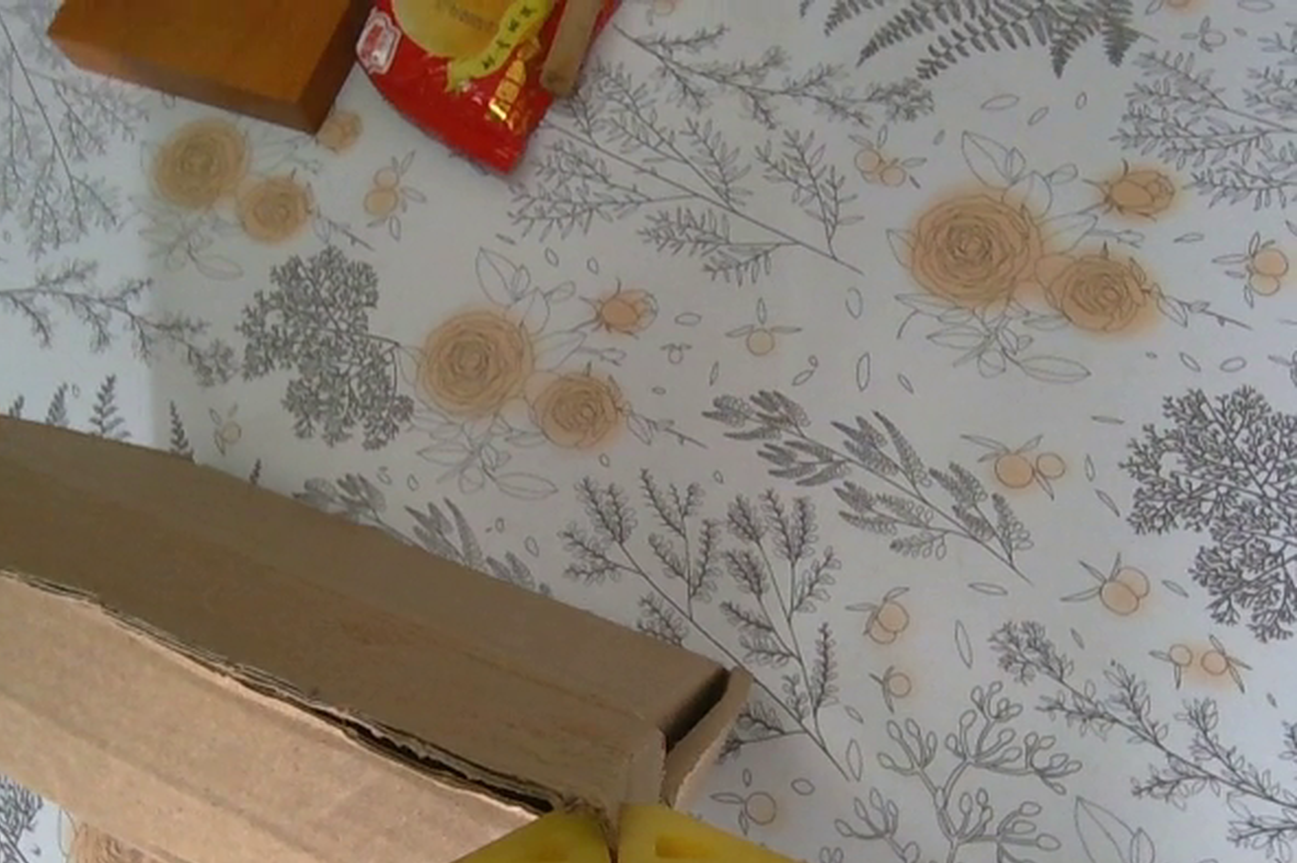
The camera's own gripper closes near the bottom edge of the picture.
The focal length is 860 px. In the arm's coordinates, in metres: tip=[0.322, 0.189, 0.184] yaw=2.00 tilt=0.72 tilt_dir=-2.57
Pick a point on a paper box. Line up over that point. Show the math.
Paper box: at (301, 706)
Where the gripper would land: (680, 796)
Error right in the image ≈ -0.036 m
Error up in the image ≈ 0.017 m
Image right, in the arm's axes = (cos(yaw), sin(yaw)) = (cos(2.00), sin(2.00)) = (-0.416, 0.909)
Image up, in the arm's axes = (-sin(yaw), cos(yaw)) = (-0.909, -0.416)
Move = error right · image right + error up · image up = -0.036 · (-0.416, 0.909) + 0.017 · (-0.909, -0.416) = (0.000, -0.040) m
Target = tip + move = (0.322, 0.189) + (0.000, -0.040) = (0.322, 0.149) m
Distance to move = √(0.000² + (-0.040)²) = 0.040 m
Already lined up (within 0.02 m)? 0.040 ≥ 0.02, so no
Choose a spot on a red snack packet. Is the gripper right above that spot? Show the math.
Red snack packet: at (456, 64)
Where the gripper would land: (680, 796)
Error right in the image ≈ -0.068 m
Error up in the image ≈ 0.251 m
Image right, in the arm's axes = (cos(yaw), sin(yaw)) = (cos(2.00), sin(2.00)) = (-0.416, 0.909)
Image up, in the arm's axes = (-sin(yaw), cos(yaw)) = (-0.909, -0.416)
Move = error right · image right + error up · image up = -0.068 · (-0.416, 0.909) + 0.251 · (-0.909, -0.416) = (-0.200, -0.166) m
Target = tip + move = (0.322, 0.189) + (-0.200, -0.166) = (0.122, 0.023) m
Distance to move = √((-0.200)² + (-0.166)²) = 0.260 m
Lined up (within 0.02 m)? 0.260 ≥ 0.02, so no
